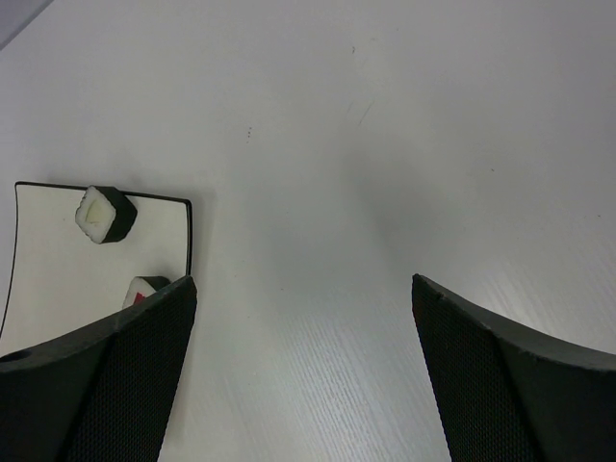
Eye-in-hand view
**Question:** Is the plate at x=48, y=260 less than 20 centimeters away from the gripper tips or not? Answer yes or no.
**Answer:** No.

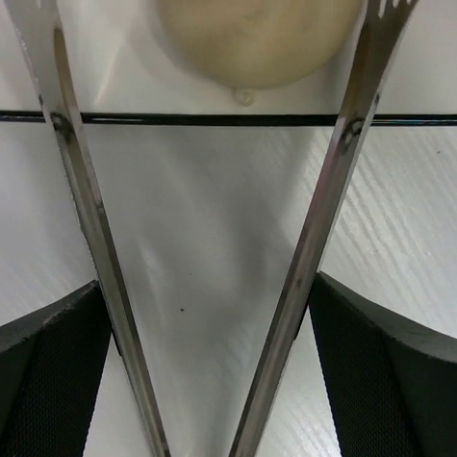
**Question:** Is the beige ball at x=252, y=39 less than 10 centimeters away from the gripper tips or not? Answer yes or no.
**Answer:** Yes.

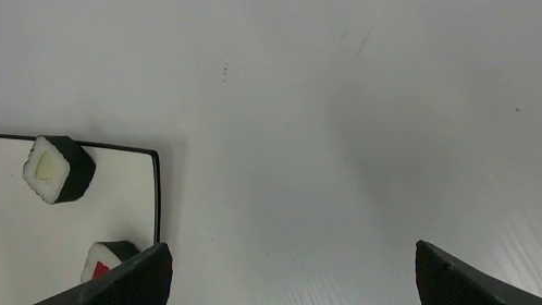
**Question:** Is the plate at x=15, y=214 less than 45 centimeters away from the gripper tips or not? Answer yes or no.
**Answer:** Yes.

